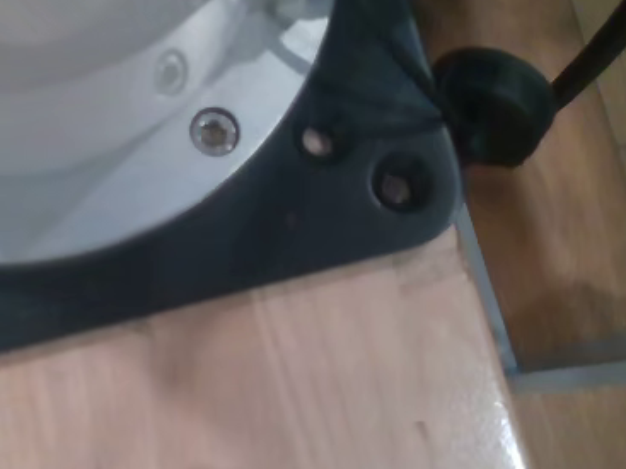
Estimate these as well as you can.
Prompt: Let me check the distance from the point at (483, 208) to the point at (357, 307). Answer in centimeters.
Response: ~97.5 centimeters

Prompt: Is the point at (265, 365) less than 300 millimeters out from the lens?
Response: Yes

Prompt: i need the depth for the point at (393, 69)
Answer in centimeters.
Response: ~21.2 centimeters

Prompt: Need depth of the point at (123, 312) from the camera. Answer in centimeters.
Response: ~19.1 centimeters

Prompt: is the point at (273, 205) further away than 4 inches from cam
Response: Yes

